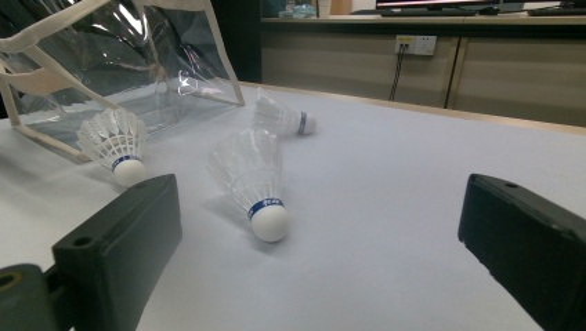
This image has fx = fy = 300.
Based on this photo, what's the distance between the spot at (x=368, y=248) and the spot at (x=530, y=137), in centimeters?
27.8 cm

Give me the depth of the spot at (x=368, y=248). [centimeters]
19.5 cm

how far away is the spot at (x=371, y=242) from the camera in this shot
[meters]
0.201 m

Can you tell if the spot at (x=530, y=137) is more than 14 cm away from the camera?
yes

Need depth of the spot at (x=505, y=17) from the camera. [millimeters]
1189 mm

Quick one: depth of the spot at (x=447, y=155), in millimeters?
309 mm

